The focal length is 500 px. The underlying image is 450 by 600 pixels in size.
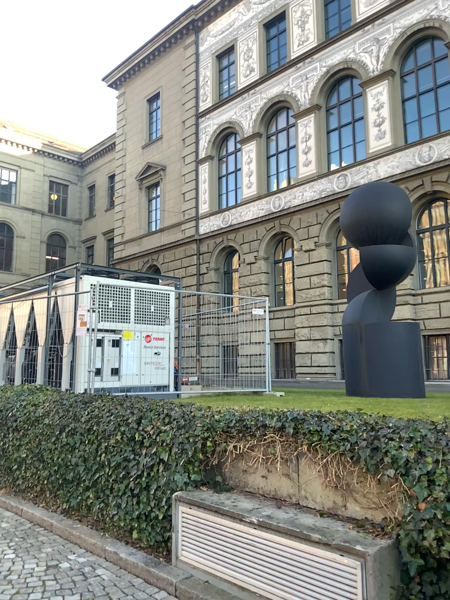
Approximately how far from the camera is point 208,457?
396 cm

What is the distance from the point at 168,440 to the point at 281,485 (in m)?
1.14

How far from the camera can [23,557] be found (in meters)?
4.03

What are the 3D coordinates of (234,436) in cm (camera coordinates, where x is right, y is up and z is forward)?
(8, -111, 387)

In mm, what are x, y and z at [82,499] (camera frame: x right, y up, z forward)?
(-1406, -2037, 4930)

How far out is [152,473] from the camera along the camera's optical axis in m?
4.17

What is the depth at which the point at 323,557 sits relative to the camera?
282 centimetres

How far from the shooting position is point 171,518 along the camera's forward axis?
3.87 m

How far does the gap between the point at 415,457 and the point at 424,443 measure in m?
0.09

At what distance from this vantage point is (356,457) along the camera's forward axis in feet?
10.1

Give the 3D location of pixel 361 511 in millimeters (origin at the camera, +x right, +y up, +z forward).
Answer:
(840, -1334, 3053)

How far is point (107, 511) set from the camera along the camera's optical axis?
4.56 meters

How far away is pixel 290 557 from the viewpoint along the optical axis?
9.76 ft

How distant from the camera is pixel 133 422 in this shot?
15.6 ft
